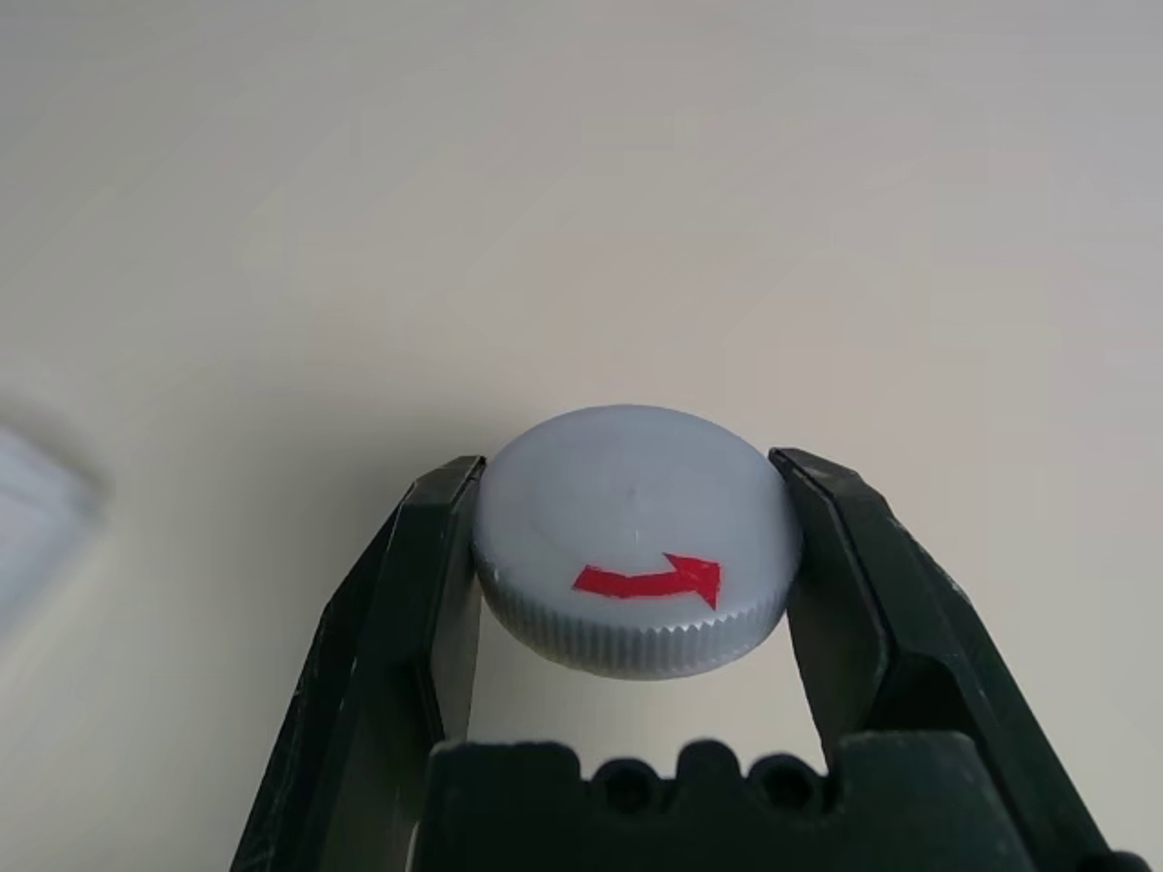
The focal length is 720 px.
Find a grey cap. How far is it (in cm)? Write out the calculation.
Pixel: (636, 540)
Edge pixels: (475, 543), (798, 543)
Size in the image = 798 − 475 = 323 px
Real size ≈ 4.9 cm
Depth = focal length × real size / size in the image = 720 × 4.9 / 323 = 10.9 cm
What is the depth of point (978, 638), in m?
0.080
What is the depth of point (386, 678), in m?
0.077
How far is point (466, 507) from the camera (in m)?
0.107
